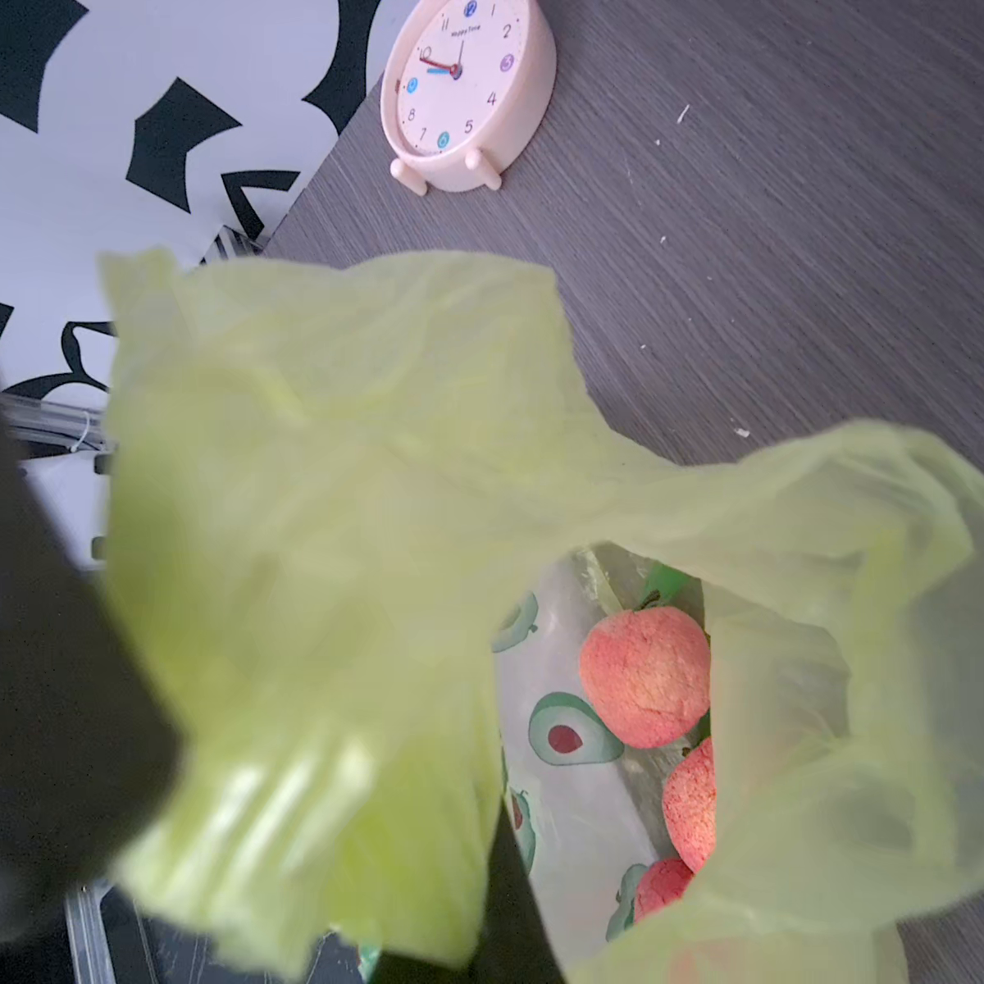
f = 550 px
Is the clock leftward or rightward of the gripper? Answer: Left
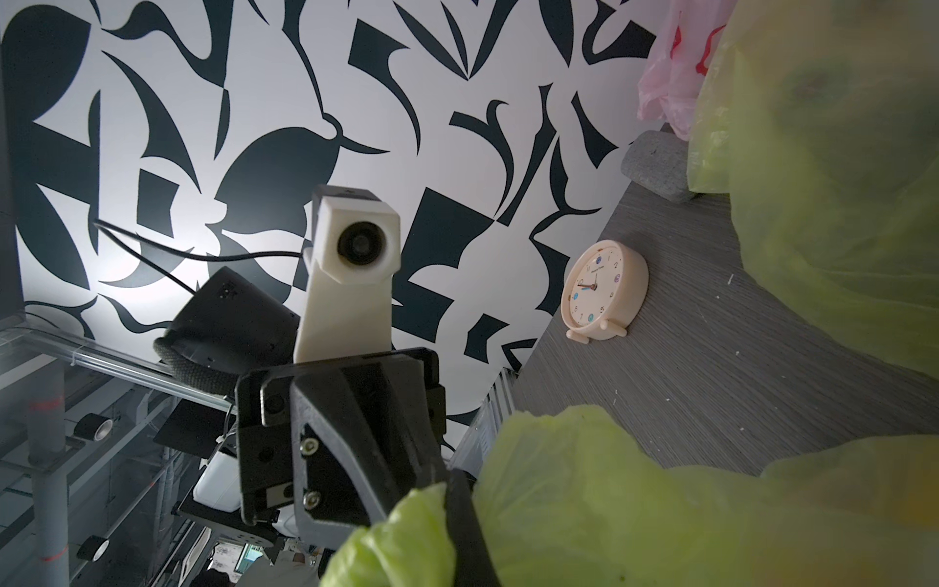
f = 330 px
Is the small clock leftward or rightward of the gripper? Answer: Right
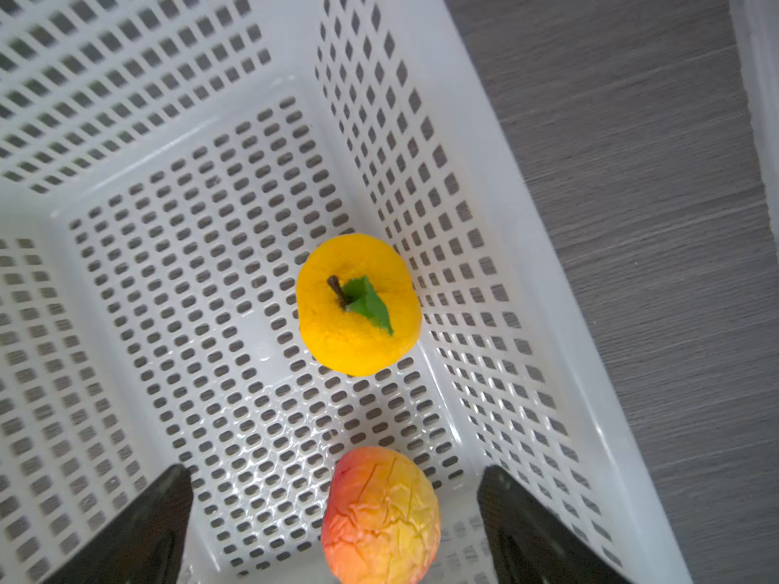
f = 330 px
Is the orange-yellow peach at 382,507 leftward or rightward of the gripper? Answer: Right
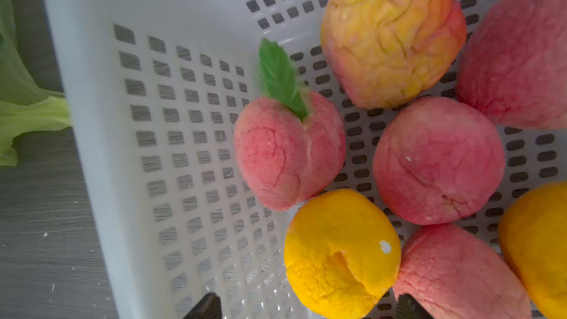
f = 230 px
Is the yellow fruit at 341,254 leftward or rightward of the gripper? Answer: Right
